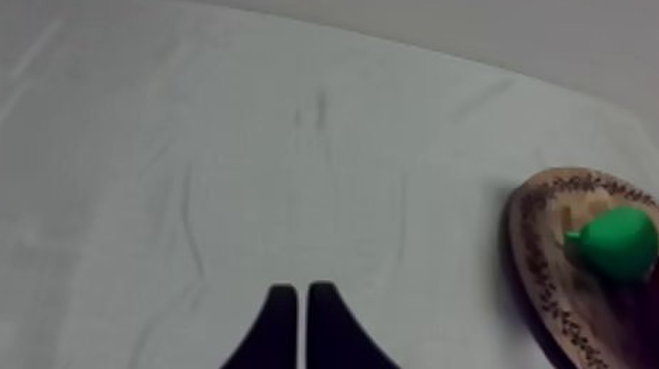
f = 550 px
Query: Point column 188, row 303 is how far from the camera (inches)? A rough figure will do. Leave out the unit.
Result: 13
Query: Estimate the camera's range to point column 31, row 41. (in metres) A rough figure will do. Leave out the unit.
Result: 0.49
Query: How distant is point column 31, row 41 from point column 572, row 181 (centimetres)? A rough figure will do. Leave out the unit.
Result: 57
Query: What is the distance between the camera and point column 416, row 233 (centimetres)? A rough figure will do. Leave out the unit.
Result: 42
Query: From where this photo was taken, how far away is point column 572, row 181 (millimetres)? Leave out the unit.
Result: 504
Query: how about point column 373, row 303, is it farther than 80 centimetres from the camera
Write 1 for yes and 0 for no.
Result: 0
